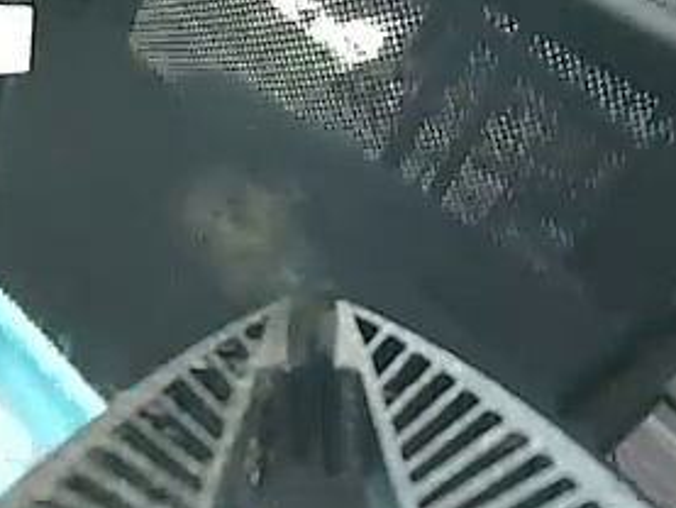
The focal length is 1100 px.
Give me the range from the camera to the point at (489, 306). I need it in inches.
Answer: 21.7 inches
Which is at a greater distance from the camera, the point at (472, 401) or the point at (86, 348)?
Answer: The point at (86, 348)
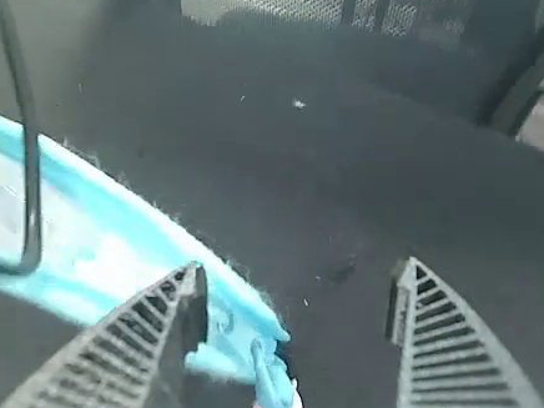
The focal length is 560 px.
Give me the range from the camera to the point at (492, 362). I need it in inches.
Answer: 3.7 inches
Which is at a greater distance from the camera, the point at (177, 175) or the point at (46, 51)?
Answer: The point at (46, 51)
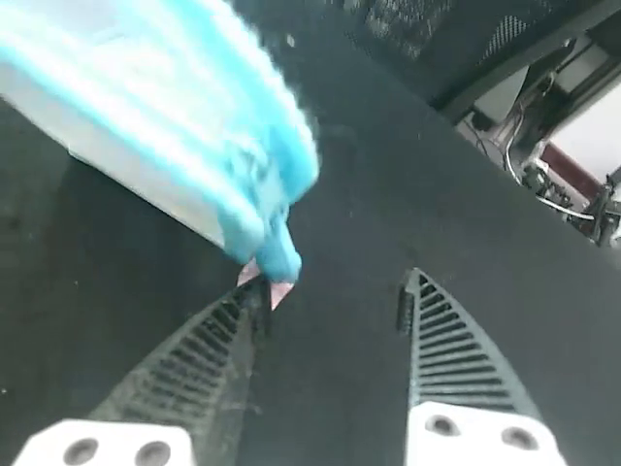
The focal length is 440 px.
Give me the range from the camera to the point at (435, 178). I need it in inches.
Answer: 13.2 inches
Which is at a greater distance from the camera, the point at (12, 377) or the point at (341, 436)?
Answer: The point at (341, 436)
